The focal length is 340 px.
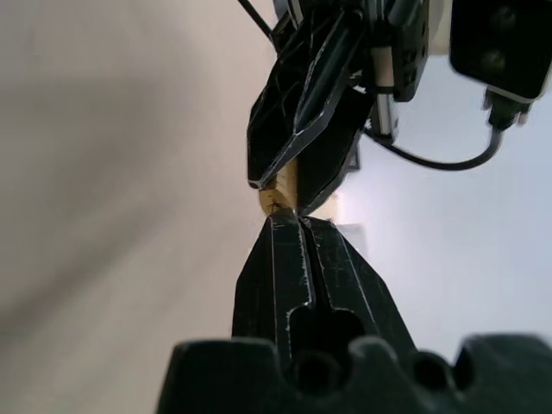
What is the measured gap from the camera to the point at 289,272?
0.216ft

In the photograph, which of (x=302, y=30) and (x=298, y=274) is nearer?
(x=298, y=274)

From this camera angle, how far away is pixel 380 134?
0.17 metres

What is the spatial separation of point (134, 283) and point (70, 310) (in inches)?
1.74

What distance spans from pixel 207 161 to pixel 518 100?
23.0cm

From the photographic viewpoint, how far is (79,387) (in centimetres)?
16.1

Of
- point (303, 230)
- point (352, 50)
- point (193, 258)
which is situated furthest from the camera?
point (193, 258)

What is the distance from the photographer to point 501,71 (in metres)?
0.12

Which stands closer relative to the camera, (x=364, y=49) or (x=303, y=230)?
(x=303, y=230)

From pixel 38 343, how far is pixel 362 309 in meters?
0.15

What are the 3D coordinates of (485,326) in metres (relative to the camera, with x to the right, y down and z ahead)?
(0.365, 0.211, 0.588)

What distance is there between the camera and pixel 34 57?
6.26 inches

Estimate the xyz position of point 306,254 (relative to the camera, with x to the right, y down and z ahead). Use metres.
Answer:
(0.007, 0.010, 0.072)

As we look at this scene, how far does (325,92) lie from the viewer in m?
0.11

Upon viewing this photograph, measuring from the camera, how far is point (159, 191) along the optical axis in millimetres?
235

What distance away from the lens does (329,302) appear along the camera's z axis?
62mm

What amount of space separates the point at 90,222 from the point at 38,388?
3.09 inches

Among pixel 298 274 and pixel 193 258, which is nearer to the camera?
pixel 298 274

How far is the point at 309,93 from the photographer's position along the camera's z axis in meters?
0.10

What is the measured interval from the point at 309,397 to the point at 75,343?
15.9 cm

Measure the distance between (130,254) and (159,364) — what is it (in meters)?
0.07

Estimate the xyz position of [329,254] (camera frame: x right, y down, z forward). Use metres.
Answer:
(0.011, 0.010, 0.072)

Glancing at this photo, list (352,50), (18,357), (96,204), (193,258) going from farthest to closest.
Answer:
(193,258), (96,204), (18,357), (352,50)
